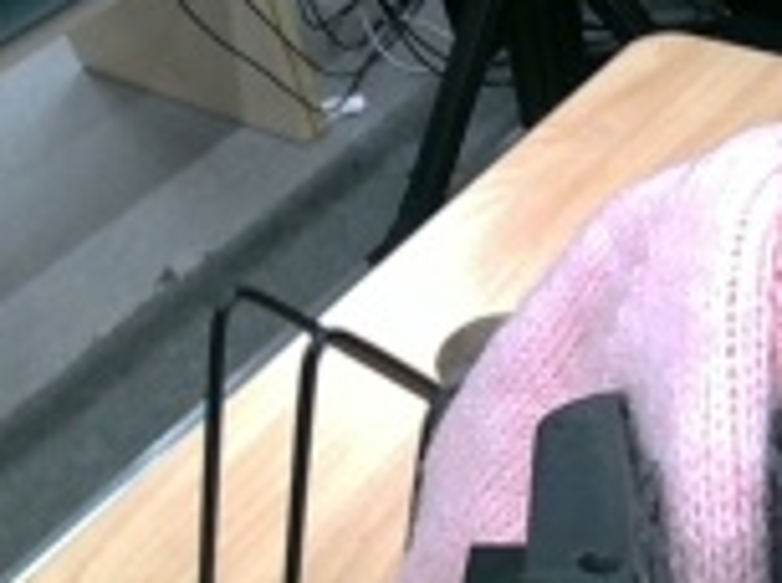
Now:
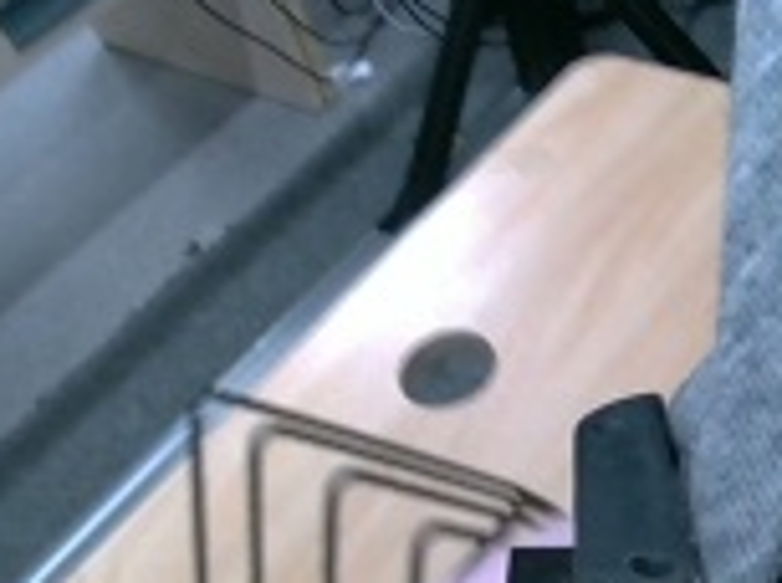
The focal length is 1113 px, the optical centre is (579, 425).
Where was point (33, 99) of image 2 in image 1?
[3, 118]
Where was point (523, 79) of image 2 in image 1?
[526, 117]
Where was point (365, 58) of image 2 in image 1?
[359, 93]
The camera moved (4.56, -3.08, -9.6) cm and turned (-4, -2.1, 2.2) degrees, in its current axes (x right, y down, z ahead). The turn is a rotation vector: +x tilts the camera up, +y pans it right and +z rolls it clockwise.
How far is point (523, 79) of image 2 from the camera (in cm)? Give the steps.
In image 1: (526, 117)
Lens distortion: small
Corrected for the turn = (526, 117) rotated by (4, 2.1, -2.2) degrees = (553, 34)
Shift in y = 34 - 79 = -45 px
Pixels from centre = 34 - 425 = -391 px
Depth = (focal length · move down - pixels from centre · move ahead) / shift = (1113 · (-3.08) - (-391) · (-9.6)) / (-45) = (-3428.04 - 3753.6) / (-45) = -7181.64 / (-45) = 159.6 cm
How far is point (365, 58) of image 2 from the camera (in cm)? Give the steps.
In image 1: (359, 93)
Lens distortion: small
Corrected for the turn = (359, 93) rotated by (4, 2.1, -2.2) degrees = (382, 17)
Shift in y = 17 - 58 = -41 px
Pixels from centre = 17 - 425 = -408 px
Depth = (focal length · move down - pixels from centre · move ahead) / shift = (1113 · (-3.08) - (-408) · (-9.6)) / (-41) = (-3428.04 - 3916.8) / (-41) = -7344.84 / (-41) = 179.1 cm
